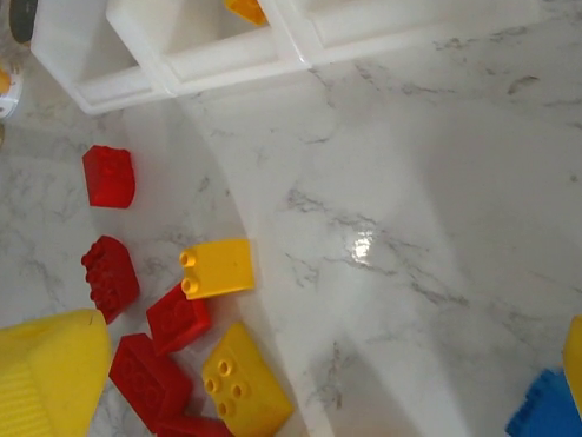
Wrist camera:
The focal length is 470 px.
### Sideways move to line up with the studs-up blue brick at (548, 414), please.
right by 7.5 cm

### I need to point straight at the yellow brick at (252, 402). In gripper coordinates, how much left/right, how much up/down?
left by 4.7 cm / down by 15.9 cm

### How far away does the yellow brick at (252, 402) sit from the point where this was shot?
25.7 cm

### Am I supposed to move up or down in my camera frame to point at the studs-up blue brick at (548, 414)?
down

